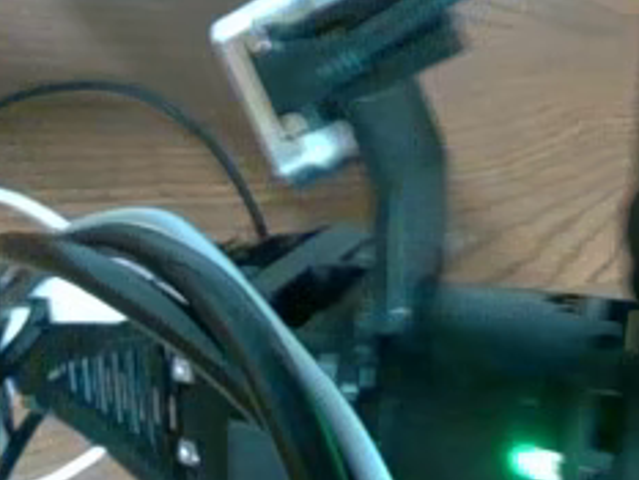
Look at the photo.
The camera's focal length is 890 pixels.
Q1. The surface at (566, 429) is how far from the camera? [centimeters] Leave out the unit.
A1. 18.0

Q2. Is the surface at (111, 464) set back farther from the camera than the surface at (560, 229)?
A2. No

Q3. camera to the surface at (533, 218) distance pls
[centimeters] Leave out the unit.
A3. 60.0

Q4. Estimate, in the real 3D scene, the distance from the surface at (94, 26) to the surface at (560, 229). [centimeters] Leave out the unit.
A4. 33.8

Q5. What is the depth value of the surface at (108, 165)? [centimeters] Leave out the unit.
A5. 43.0

